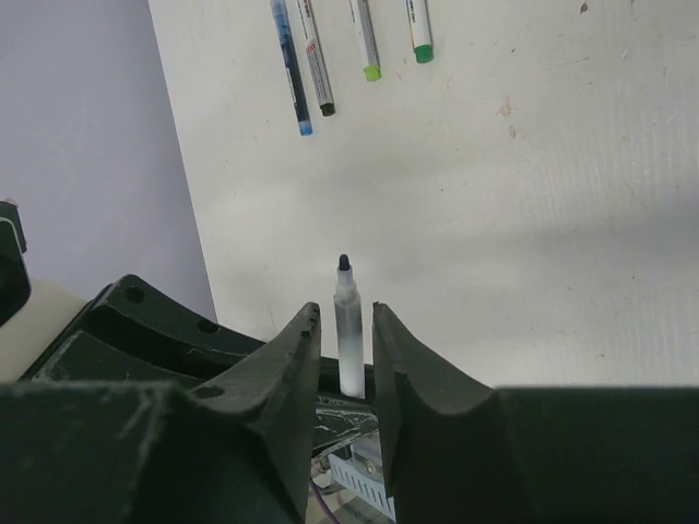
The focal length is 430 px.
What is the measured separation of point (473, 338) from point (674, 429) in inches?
9.86

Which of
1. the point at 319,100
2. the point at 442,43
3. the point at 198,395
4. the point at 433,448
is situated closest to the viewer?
the point at 433,448

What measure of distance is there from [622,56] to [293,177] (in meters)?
0.286

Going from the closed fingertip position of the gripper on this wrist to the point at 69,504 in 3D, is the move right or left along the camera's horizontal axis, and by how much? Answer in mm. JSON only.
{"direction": "left", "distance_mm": 18}

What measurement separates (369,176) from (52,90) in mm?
577

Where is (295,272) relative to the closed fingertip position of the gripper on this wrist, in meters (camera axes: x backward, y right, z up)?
(-0.294, -0.057, 0.010)

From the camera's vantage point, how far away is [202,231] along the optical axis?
0.652 m

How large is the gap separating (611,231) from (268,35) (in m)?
0.343

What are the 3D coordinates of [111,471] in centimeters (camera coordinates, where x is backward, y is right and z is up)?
(-3.1, -1.7, -1.5)

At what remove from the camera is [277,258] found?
469 mm

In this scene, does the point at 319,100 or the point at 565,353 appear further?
the point at 319,100

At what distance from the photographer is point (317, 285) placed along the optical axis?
1.361 ft

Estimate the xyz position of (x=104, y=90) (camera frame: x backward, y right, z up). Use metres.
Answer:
(-0.661, -0.388, 0.275)

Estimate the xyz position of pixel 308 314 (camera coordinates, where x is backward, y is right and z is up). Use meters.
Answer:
(-0.132, -0.013, -0.015)

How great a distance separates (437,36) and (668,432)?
263 millimetres

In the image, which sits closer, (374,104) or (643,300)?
(643,300)

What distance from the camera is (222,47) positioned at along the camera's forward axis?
472 mm

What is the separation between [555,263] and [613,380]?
0.209 ft

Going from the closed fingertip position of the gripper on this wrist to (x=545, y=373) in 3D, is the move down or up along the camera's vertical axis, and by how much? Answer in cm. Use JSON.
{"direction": "down", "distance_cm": 4.4}

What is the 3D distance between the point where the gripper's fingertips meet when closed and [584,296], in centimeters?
13.5

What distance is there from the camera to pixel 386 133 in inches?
11.76

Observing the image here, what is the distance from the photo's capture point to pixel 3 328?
0.157 meters

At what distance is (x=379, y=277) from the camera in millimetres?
337

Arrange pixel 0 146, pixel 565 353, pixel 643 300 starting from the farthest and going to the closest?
pixel 0 146, pixel 565 353, pixel 643 300

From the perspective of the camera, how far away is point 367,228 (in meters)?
0.337

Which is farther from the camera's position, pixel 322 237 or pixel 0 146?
pixel 0 146

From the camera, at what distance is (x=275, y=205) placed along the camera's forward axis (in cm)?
44.9
